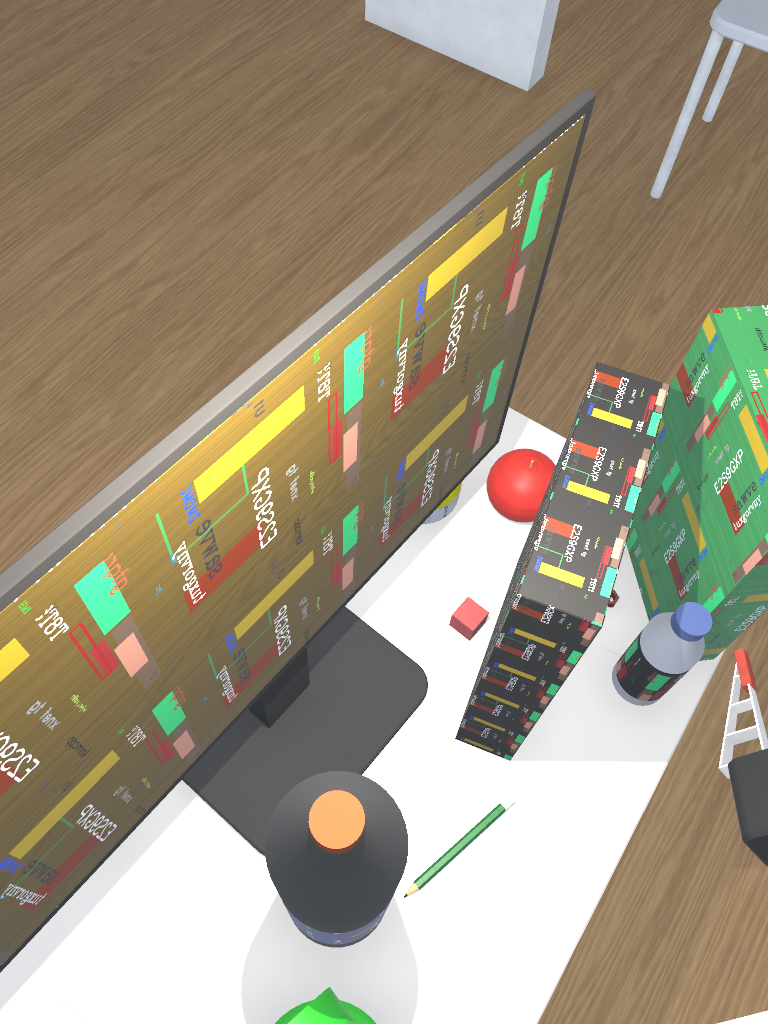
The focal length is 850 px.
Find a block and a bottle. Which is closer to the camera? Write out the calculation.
Block: pixel (468, 618), depth ~ 82.7 cm
Bottle: pixel (336, 855), depth ~ 46.6 cm
Comparison: 46.6 < 82.7
Closer: bottle
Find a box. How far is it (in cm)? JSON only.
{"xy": [566, 560], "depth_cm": 53.1}
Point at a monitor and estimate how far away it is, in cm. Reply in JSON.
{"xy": [265, 550], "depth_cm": 49.8}
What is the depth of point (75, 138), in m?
2.227
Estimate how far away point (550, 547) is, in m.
0.535
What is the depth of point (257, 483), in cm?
43.7
